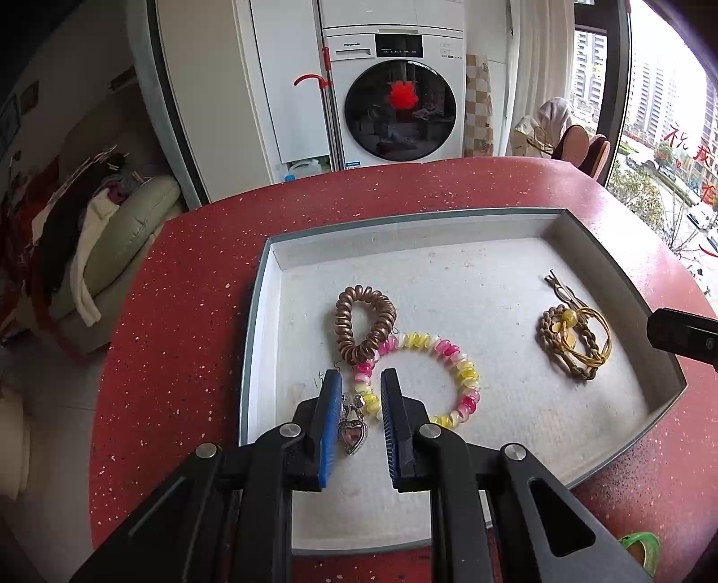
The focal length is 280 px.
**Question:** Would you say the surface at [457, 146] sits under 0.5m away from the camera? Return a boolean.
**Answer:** False

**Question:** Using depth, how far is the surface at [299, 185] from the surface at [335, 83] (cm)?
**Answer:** 87.0cm.

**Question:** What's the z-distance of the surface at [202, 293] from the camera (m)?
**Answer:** 0.230m.

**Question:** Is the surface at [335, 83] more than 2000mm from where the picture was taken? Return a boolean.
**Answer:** False

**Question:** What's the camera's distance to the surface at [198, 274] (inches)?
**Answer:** 9.8in.

